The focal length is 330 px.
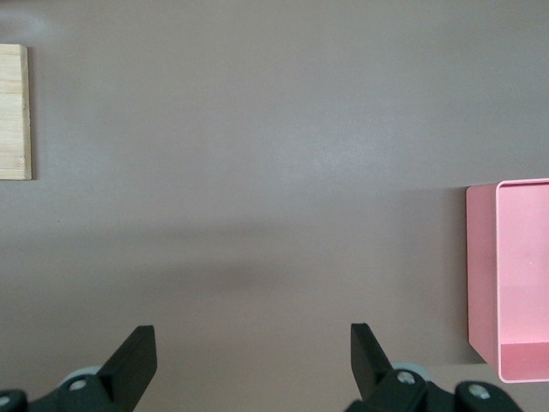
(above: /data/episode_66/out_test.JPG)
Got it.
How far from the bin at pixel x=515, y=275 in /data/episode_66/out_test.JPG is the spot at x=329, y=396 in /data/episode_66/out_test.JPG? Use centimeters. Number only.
41.2
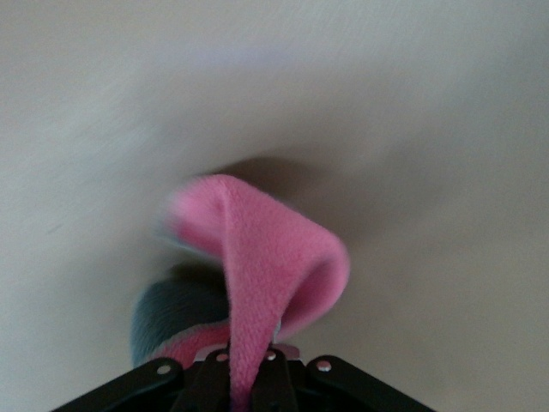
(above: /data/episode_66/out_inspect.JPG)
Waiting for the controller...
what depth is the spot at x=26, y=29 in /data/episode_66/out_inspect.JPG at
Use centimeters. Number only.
14.7
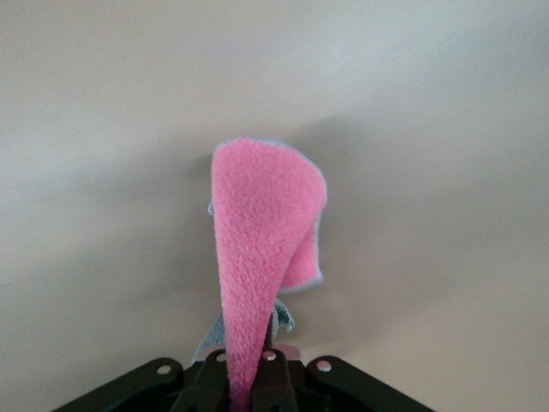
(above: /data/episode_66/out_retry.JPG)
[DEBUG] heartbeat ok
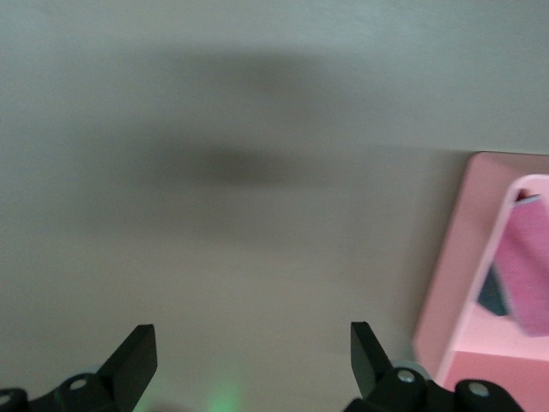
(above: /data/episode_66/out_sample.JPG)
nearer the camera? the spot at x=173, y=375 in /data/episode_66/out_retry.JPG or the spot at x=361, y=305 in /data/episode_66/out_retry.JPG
spot at x=173, y=375 in /data/episode_66/out_retry.JPG
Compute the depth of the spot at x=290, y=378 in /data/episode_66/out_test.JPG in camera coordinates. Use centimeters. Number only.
63.0
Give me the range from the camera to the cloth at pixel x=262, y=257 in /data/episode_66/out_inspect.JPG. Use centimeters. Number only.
12.5
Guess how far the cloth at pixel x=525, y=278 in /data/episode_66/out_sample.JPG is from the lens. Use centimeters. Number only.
36.8
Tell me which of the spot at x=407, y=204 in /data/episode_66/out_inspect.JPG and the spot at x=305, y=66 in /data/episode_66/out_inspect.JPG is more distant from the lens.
spot at x=407, y=204 in /data/episode_66/out_inspect.JPG
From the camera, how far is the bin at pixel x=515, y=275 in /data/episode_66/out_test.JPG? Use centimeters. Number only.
60.4
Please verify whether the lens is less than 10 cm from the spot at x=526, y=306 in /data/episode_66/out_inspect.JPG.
nope
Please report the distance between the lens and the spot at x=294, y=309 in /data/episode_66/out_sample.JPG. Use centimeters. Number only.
48.3
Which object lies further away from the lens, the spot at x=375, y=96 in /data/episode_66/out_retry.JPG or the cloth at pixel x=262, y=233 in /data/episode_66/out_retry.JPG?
spot at x=375, y=96 in /data/episode_66/out_retry.JPG
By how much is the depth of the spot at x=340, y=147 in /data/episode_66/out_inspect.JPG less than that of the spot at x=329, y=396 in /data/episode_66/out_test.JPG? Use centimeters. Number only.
47.6
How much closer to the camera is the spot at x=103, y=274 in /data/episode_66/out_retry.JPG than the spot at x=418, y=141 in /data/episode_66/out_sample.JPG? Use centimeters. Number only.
11.5
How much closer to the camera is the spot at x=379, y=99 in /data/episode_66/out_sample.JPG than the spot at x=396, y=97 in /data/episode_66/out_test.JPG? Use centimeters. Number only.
23.9
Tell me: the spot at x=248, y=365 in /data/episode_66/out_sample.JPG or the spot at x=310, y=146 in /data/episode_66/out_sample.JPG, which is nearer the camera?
spot at x=310, y=146 in /data/episode_66/out_sample.JPG
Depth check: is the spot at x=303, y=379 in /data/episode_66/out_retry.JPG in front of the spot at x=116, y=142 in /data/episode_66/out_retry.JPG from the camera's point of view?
yep
